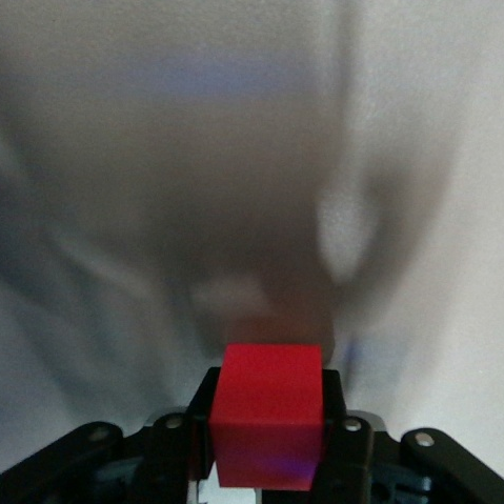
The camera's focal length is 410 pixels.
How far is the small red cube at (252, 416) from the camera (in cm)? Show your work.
Actual size: about 3.3 cm
Opposite edges: (210, 416), (322, 416)
Size in pixels = 322 - 210 = 112 px
Depth = focal length * actual size / size in pixels = 410 * 3.3 / 112 = 12.1 cm
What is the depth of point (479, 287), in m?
0.14
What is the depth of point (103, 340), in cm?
14.4
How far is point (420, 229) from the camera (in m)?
0.12
